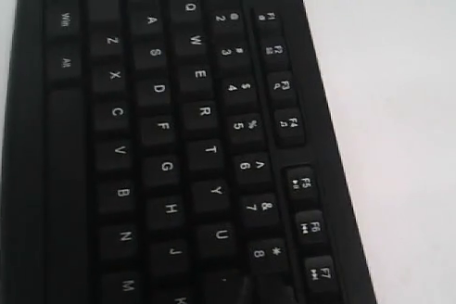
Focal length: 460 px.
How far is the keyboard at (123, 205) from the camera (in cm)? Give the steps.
Real size ≈ 14.4 cm
Opposite edges: (0, 227), (342, 168)
Apparent size = √((342 − 0)² + (227 − 168)²) = 347 px
Depth = focal length × real size ÷ apparent size = 460 × 14.4 ÷ 347 = 19.1 cm
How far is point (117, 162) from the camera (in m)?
0.19
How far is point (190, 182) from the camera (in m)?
0.19
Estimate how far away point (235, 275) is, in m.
0.18
